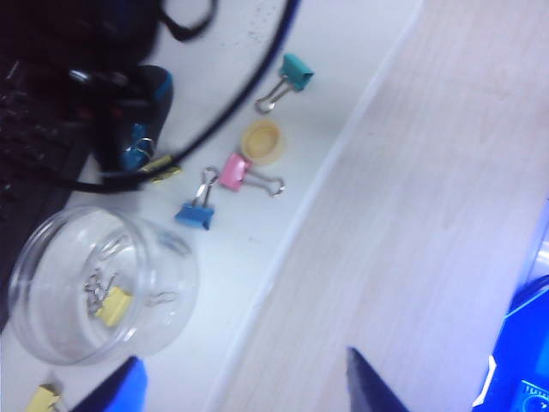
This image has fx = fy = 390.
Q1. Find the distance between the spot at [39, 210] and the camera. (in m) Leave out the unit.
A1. 0.324

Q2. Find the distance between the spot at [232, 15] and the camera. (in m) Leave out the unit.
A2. 0.342

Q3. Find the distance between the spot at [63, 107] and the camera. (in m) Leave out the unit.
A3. 0.187

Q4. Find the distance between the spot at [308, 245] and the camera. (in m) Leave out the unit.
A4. 0.328

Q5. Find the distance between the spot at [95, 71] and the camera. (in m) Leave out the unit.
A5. 0.181

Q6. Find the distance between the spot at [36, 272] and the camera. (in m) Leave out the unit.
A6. 0.263

